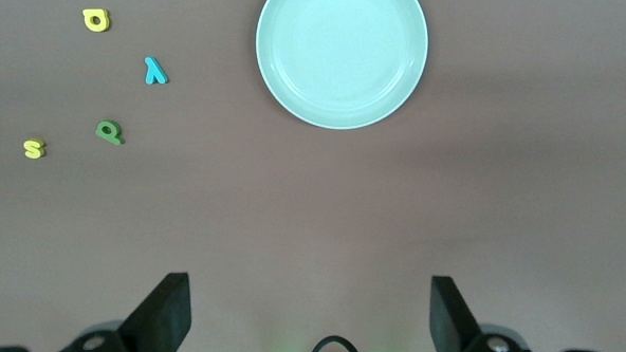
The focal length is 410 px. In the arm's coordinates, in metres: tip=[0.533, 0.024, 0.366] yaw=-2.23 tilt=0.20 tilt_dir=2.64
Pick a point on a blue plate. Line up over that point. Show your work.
Blue plate: at (342, 34)
Where the gripper would land: (319, 92)
Offset right in the picture ≈ 0.029 m
Offset up in the picture ≈ 0.070 m
Picture right, in the arm's axes = (cos(yaw), sin(yaw)) = (cos(-2.23), sin(-2.23)) = (-0.612, -0.790)
Picture up, in the arm's axes = (-sin(yaw), cos(yaw)) = (0.790, -0.612)
Move = offset right × picture right + offset up × picture up = 0.029 × (-0.612, -0.790) + 0.070 × (0.790, -0.612) = (0.038, -0.066) m
Goal = tip + move = (0.533, 0.024) + (0.038, -0.066) = (0.571, -0.042) m
Distance to move = √(0.038² + (-0.066)²) = 0.076 m
Already lined up (within 0.02 m)? 0.076 ≥ 0.02, so no
